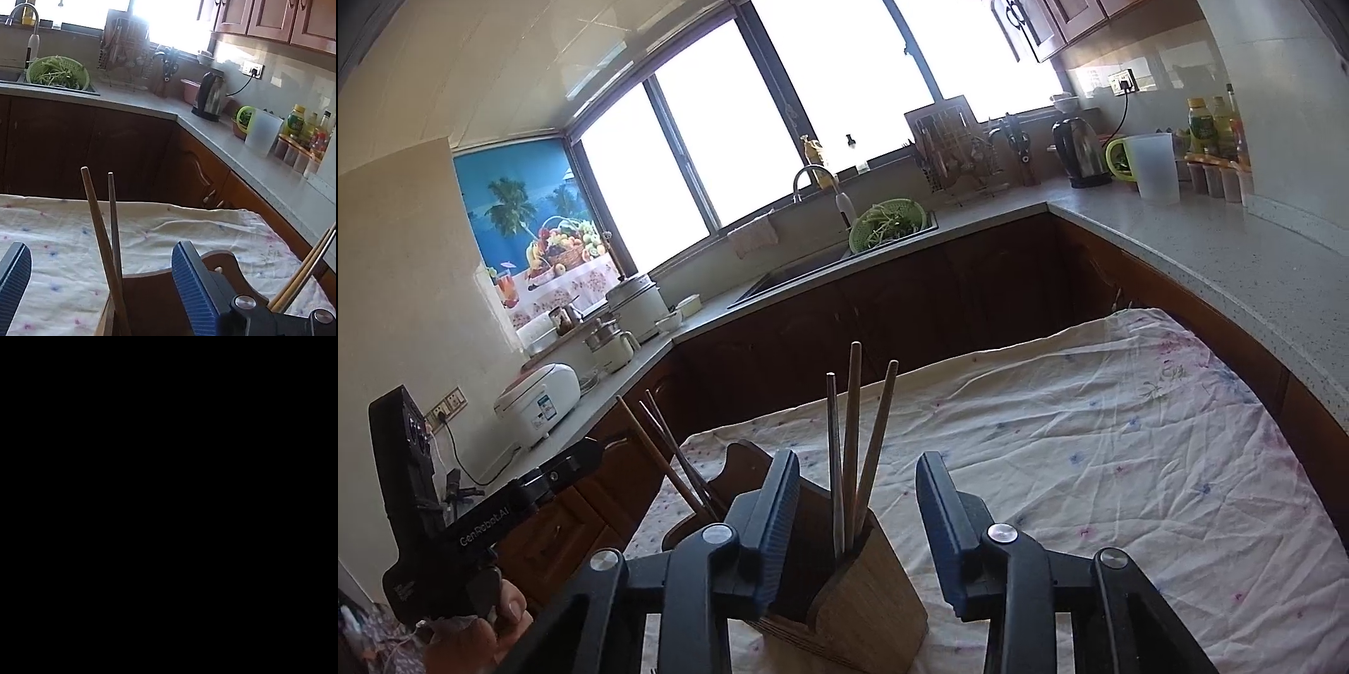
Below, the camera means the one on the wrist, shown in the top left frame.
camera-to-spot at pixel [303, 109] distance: 124 centimeters
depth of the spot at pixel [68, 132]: 113 centimeters
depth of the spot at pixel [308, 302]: 45 centimeters
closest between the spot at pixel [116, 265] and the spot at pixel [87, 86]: the spot at pixel [116, 265]
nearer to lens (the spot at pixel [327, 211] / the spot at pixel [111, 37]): the spot at pixel [327, 211]
